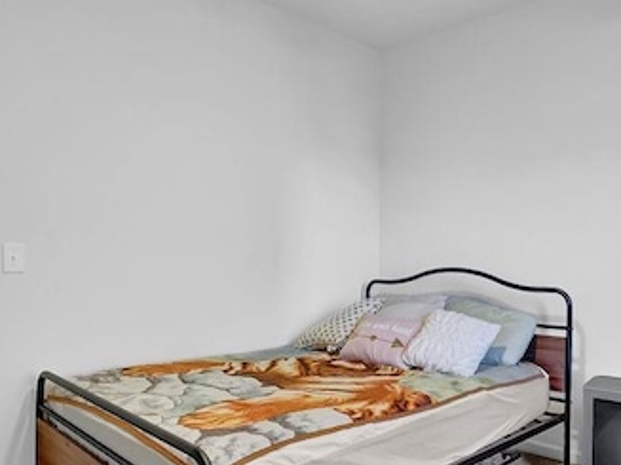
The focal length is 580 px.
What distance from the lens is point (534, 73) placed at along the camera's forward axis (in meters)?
3.32

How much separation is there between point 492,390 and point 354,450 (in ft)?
3.02

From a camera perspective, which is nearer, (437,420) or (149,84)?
(437,420)

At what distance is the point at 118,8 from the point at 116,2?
1.0 inches

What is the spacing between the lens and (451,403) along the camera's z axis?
89.4 inches

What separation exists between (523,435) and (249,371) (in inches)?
53.4

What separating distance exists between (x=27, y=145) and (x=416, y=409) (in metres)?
2.03

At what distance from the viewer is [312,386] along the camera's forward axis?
2.50m

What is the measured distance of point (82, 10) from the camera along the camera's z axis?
2946mm

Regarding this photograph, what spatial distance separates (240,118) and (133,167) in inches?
27.8

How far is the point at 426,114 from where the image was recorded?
395cm

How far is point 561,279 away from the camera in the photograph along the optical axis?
314 centimetres

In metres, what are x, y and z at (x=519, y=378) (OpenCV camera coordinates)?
(1.02, 0.71, 2.68)

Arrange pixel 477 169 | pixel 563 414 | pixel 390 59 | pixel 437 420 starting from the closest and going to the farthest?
1. pixel 437 420
2. pixel 563 414
3. pixel 477 169
4. pixel 390 59

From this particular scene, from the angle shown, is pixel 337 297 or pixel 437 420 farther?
pixel 337 297

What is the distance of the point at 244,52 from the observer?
11.5 feet

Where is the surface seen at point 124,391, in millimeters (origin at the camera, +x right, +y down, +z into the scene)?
(-726, 643, 2421)

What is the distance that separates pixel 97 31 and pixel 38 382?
1643mm

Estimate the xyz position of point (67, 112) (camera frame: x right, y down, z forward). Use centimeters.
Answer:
(-108, -54, 289)

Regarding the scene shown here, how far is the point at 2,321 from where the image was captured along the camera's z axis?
2.70 m

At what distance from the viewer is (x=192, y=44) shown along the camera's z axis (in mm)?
3288

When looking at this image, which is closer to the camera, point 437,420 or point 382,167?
point 437,420

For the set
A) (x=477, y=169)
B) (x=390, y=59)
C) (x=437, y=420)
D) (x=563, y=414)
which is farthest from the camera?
(x=390, y=59)
